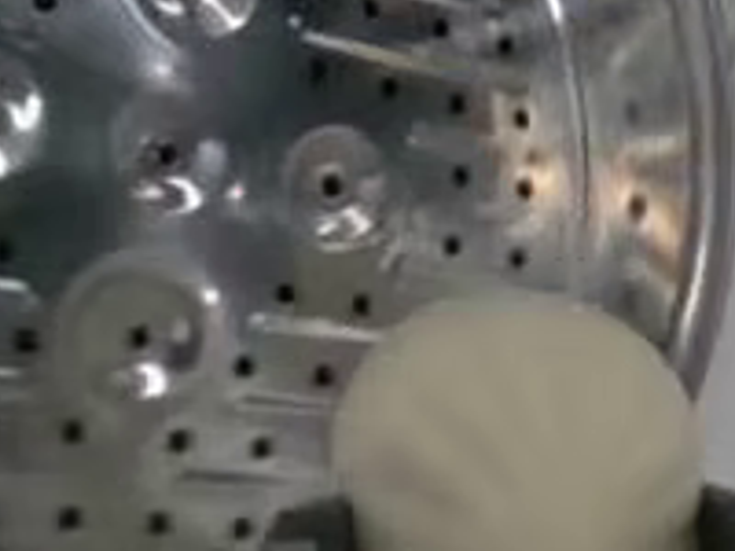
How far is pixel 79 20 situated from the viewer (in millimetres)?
341

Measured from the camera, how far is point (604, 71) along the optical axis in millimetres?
380

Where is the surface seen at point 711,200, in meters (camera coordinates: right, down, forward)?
(0.100, -0.022, 0.345)

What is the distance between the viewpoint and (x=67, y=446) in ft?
1.111

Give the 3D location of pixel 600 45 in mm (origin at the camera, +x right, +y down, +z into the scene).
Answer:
(75, -73, 380)

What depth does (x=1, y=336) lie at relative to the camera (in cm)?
33.2

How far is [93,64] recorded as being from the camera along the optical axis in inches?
13.49

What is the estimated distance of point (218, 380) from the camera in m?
0.354

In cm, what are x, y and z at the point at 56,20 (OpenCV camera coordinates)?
(-8.4, -7.0, 33.9)

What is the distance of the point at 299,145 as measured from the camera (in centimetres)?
36.6

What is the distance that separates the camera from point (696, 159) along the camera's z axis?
348 mm

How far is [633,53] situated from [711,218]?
6.0cm

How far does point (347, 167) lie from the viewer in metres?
0.372
